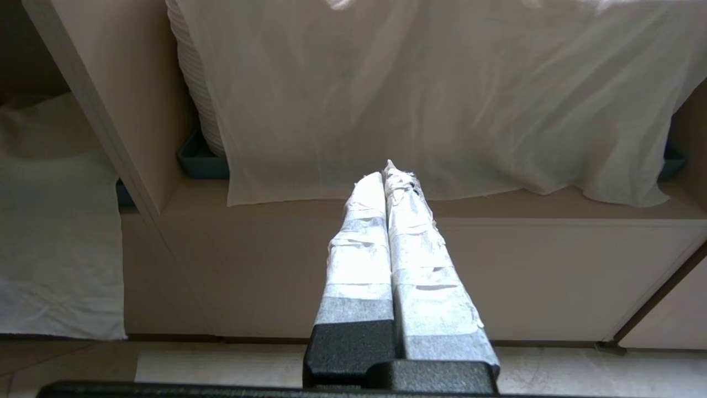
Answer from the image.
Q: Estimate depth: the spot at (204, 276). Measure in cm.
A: Around 59.9 centimetres
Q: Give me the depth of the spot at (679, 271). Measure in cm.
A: Around 58.1 centimetres
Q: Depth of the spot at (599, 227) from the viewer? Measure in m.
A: Around 0.508 metres
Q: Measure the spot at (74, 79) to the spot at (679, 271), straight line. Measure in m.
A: Around 0.898 metres
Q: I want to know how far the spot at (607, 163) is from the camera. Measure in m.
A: Around 0.497 metres
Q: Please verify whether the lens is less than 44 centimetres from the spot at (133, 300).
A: No
